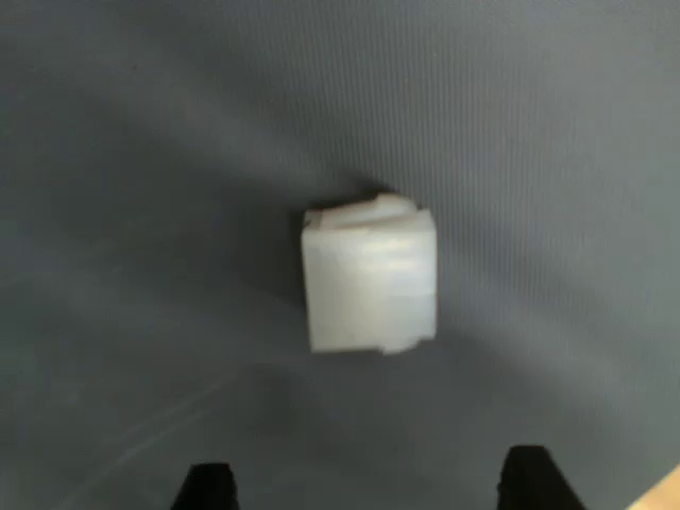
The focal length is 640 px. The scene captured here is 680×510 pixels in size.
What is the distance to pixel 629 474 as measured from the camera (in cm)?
15.6

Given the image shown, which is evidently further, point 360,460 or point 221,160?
point 360,460

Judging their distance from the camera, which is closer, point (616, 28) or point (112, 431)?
point (616, 28)

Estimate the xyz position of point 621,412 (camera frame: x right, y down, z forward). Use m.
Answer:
(0.064, 0.036, 0.148)

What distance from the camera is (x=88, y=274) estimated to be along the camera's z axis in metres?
0.130

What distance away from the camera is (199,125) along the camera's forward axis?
0.119 meters

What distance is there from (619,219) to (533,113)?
29mm

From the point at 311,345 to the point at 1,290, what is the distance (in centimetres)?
6.4

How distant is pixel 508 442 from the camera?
151mm

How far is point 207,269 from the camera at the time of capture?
0.428 ft

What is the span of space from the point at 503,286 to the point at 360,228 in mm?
36

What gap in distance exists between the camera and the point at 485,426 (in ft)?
0.489

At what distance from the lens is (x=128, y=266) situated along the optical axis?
13.0 cm

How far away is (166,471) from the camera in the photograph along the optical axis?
0.152m

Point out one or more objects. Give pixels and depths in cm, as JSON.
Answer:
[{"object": "small white block", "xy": [371, 278], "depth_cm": 11.9}]

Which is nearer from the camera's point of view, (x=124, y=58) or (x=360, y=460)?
(x=124, y=58)

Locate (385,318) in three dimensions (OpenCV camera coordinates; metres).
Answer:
(0.008, 0.012, 0.123)

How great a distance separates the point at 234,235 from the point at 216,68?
1.25 inches
